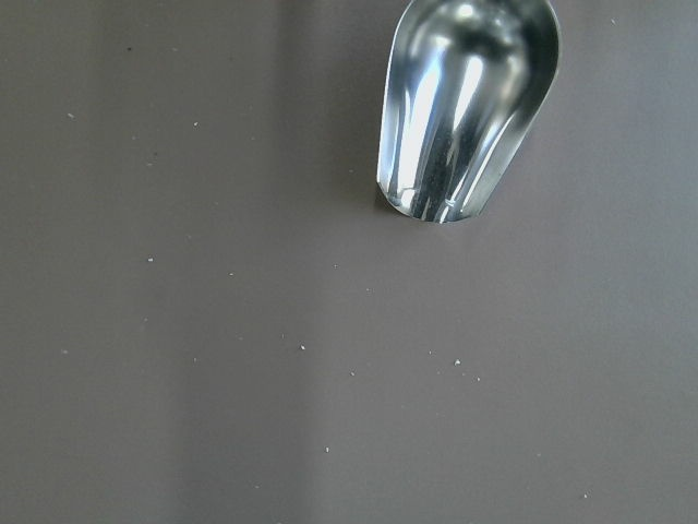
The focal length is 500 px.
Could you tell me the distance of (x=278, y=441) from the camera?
336 millimetres

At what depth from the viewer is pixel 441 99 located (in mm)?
310

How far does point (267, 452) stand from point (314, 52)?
10.55 inches

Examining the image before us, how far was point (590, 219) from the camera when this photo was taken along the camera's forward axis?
12.99 inches

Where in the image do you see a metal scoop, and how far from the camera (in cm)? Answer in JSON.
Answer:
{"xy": [470, 104], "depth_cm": 30.8}

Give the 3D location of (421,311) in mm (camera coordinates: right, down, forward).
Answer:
(47, 34, 334)

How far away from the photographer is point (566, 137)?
330 mm

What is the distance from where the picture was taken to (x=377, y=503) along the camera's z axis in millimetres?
334

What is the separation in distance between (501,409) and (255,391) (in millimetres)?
163

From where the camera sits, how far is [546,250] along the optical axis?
0.331 m

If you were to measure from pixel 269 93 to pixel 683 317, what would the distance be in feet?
1.014

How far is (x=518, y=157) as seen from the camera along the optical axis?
331 millimetres

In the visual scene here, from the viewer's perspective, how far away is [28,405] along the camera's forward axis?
341 millimetres

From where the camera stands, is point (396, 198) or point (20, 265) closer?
point (396, 198)

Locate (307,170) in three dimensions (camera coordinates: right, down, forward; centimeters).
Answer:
(-2.9, -6.0, 33.6)

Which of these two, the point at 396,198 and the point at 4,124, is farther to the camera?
the point at 4,124
